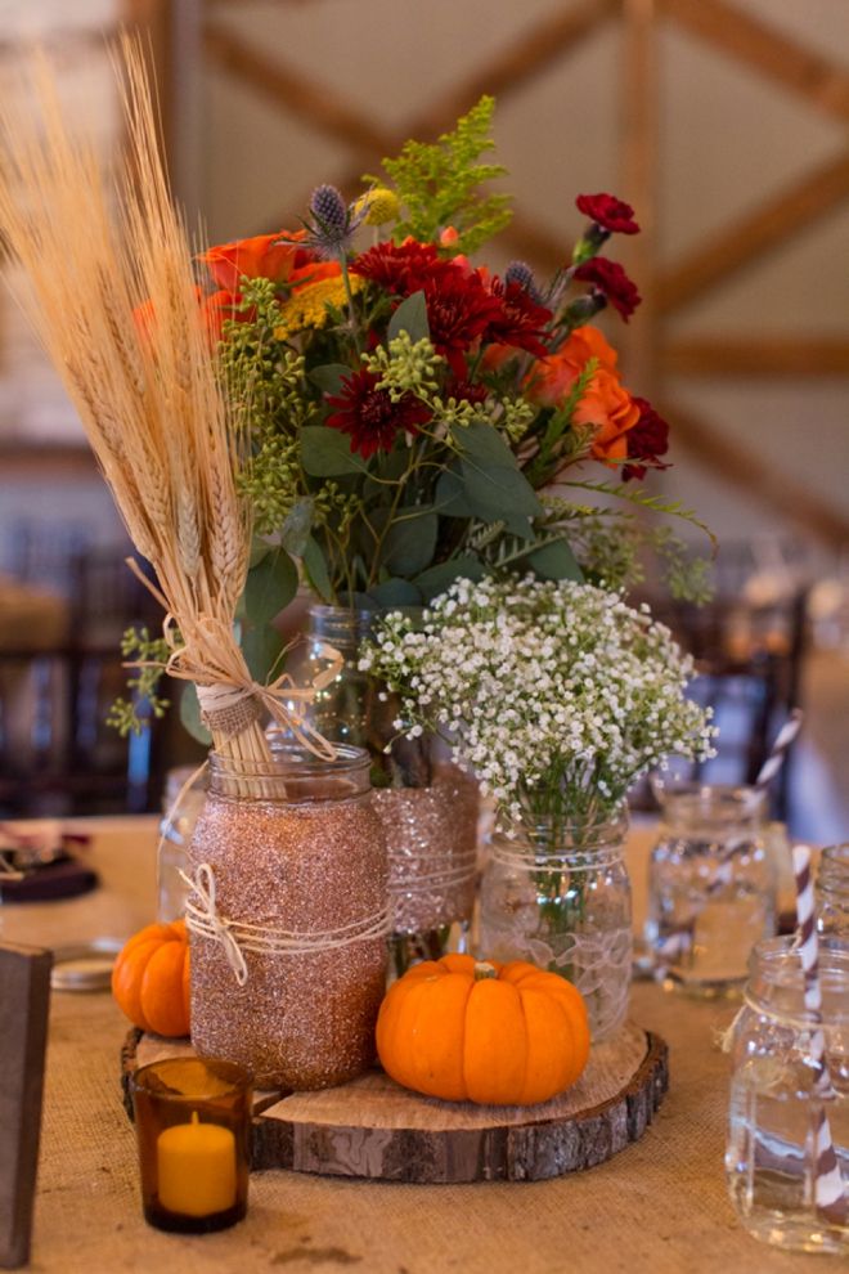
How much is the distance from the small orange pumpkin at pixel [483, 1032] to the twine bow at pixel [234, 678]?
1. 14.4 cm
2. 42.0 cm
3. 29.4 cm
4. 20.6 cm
4. 20.6 cm

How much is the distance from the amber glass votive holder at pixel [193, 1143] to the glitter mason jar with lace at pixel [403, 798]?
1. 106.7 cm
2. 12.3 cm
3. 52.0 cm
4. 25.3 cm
4. 25.3 cm

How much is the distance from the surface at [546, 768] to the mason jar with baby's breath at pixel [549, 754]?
1.5 cm

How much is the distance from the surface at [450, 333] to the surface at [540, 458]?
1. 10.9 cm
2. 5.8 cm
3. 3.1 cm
1. 10.9 cm

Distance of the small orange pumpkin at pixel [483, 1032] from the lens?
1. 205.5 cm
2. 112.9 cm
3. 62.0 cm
2. 112.9 cm

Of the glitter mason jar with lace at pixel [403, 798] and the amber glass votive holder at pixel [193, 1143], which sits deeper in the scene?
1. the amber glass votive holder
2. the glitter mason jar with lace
2. the glitter mason jar with lace

